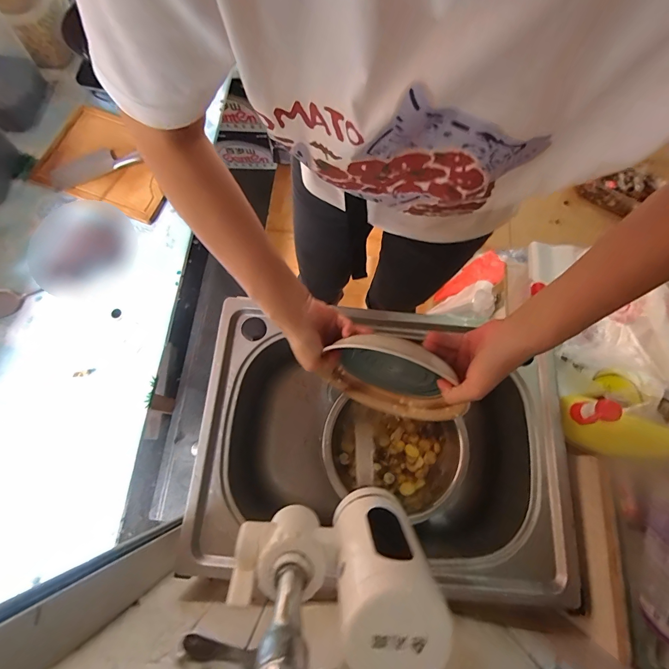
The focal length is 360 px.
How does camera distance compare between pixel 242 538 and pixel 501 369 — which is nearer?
pixel 242 538

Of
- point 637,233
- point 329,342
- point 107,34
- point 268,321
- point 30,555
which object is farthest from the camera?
point 30,555

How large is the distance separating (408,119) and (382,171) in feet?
0.24

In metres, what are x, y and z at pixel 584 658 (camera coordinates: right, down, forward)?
(0.305, 0.395, 0.437)

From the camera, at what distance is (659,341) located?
0.58 metres

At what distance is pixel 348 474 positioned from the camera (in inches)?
24.13

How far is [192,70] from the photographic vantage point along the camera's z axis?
0.823 feet

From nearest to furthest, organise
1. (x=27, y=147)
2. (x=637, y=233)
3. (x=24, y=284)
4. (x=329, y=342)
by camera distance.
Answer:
(x=637, y=233) → (x=329, y=342) → (x=24, y=284) → (x=27, y=147)

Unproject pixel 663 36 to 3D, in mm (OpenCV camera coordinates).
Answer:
(166, -150, 181)

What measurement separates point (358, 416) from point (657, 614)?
430 millimetres

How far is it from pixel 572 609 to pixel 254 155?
1.79 meters

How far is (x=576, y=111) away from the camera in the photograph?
0.762ft

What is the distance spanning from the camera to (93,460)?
2.774ft

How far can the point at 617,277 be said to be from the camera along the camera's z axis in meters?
0.33

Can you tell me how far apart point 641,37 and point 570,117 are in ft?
0.18

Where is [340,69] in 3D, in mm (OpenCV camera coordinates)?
(4, -169, 228)

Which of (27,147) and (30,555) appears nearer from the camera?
(30,555)

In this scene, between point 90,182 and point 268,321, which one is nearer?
point 268,321

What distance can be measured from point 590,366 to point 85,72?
5.083 feet

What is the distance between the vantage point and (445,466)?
60.2 cm

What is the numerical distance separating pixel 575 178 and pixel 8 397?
3.912 ft

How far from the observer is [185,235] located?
102.8 cm

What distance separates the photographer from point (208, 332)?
1.52 m
